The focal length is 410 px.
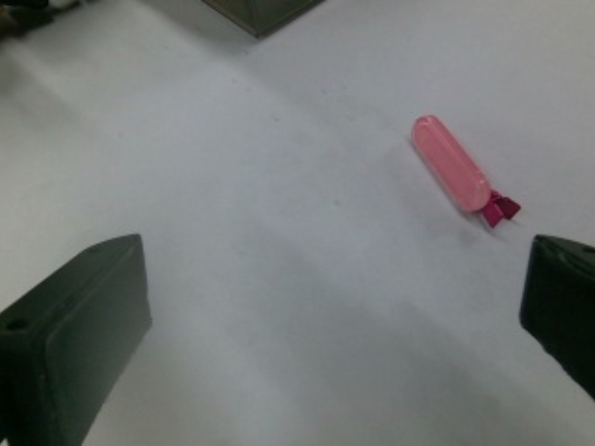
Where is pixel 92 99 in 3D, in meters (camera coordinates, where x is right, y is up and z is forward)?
(-0.108, 0.065, 0.211)

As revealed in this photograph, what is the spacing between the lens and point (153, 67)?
21.7 centimetres

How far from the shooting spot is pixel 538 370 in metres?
0.124

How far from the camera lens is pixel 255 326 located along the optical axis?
142 millimetres

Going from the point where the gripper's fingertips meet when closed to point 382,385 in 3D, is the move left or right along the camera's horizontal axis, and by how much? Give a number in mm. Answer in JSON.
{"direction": "right", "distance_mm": 18}

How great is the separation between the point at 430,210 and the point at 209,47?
0.490ft

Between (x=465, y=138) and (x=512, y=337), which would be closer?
(x=512, y=337)

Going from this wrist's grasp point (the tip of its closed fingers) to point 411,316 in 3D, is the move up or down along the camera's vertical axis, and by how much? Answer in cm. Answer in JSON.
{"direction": "down", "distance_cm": 2.5}

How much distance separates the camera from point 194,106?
198 mm

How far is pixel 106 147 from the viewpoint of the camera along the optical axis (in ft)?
0.631

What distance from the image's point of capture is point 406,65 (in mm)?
195

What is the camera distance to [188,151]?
0.185m

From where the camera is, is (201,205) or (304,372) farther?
(201,205)

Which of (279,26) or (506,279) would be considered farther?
(279,26)

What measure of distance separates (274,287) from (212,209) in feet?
0.145

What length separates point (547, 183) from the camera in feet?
0.508

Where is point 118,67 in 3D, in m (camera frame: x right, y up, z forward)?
(-0.099, 0.086, 0.221)

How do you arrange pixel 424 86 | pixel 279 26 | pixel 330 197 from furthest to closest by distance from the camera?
1. pixel 279 26
2. pixel 424 86
3. pixel 330 197

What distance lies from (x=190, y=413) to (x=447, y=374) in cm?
8.3

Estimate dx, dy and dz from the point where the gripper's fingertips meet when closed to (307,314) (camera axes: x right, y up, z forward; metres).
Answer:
(-0.005, -0.026, 0.029)

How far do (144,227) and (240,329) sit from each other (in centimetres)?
6.2

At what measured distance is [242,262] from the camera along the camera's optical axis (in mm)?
154

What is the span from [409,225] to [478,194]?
0.027 metres

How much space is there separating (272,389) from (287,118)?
0.117m

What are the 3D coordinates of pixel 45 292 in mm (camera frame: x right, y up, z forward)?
(-42, -12, 67)

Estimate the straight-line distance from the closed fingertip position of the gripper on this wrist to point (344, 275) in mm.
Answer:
38

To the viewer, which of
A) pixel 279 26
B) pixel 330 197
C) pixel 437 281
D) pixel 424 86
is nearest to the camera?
pixel 437 281
